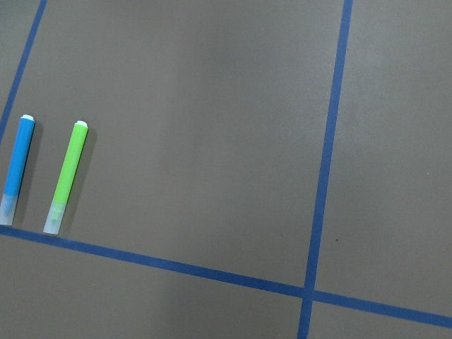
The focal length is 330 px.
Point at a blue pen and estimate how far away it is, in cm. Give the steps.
Pixel: (25, 128)
Edge pixels: (3, 224), (28, 115)
Size in pixels = √((28 − 3)² + (224 − 115)²) = 112 px
Real size ≈ 13.2 cm
Distance = focal length × real size ÷ size in pixels = 330 × 13.2 ÷ 112 = 38.9 cm
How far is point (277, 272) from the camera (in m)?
0.332
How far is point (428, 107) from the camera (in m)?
0.348
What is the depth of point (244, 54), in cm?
39.1
